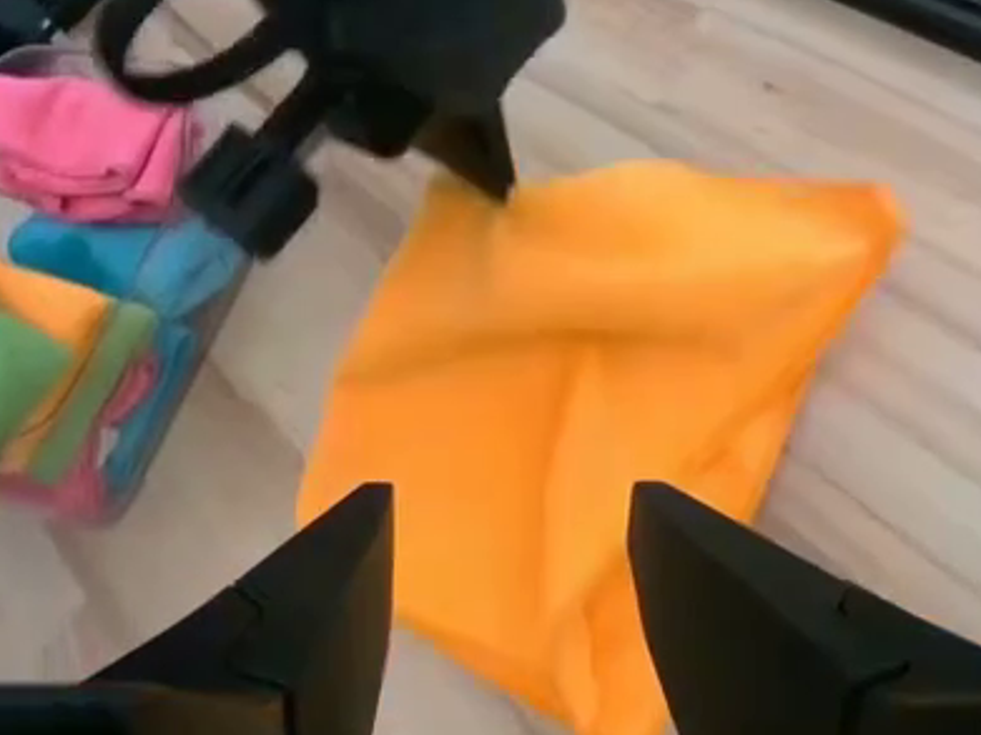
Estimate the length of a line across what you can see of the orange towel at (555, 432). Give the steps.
Real size ≈ 24.6 cm
Edges: (450, 654), (682, 167)
Size in pixels = √((682 - 450)² + (654 - 167)²) = 539 px
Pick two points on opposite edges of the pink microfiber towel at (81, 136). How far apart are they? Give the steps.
Real size ≈ 7.8 cm
Edges: (77, 219), (84, 79)
Size in pixels = √((84 - 77)² + (219 - 79)²) = 140 px
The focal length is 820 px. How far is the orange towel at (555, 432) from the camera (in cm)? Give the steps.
Distance from the camera = focal length · real size / size in pixels = 820 · 24.6 / 539 = 37.4 cm
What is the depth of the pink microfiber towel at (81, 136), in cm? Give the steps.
Distance from the camera = focal length · real size / size in pixels = 820 · 7.8 / 140 = 45.7 cm
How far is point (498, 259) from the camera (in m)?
0.362
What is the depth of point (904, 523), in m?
0.342
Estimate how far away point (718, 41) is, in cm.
46.4
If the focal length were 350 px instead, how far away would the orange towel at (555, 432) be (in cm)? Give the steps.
Distance from the camera = focal length · real size / size in pixels = 350 · 24.6 / 539 = 16.0 cm
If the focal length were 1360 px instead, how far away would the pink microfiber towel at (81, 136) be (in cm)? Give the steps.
Distance from the camera = focal length · real size / size in pixels = 1360 · 7.8 / 140 = 75.8 cm
